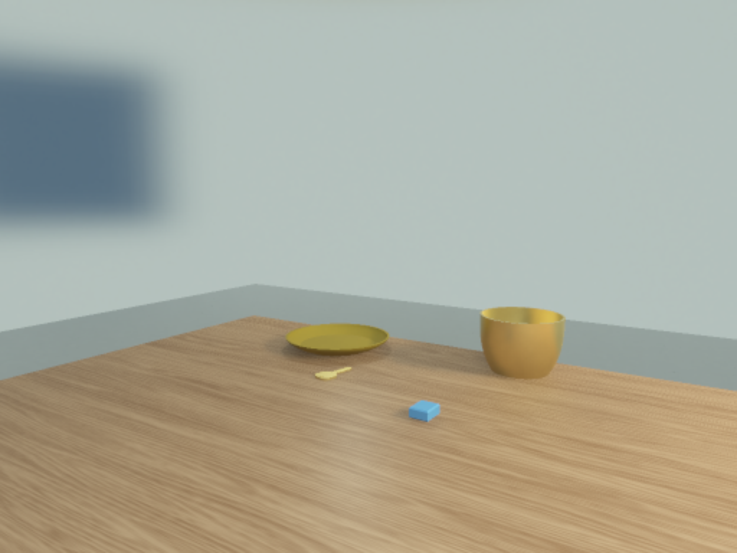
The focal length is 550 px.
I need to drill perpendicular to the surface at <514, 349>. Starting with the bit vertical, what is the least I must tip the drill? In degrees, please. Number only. 82
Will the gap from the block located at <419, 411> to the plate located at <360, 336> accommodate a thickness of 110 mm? Yes.
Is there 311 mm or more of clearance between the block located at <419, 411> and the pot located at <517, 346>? No.
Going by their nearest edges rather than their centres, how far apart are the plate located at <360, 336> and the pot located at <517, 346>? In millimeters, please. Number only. 141
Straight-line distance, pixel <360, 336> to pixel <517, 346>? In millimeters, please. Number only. 285
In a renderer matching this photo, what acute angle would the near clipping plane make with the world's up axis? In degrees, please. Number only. 8
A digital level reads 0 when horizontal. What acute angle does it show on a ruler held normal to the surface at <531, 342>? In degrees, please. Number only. 4
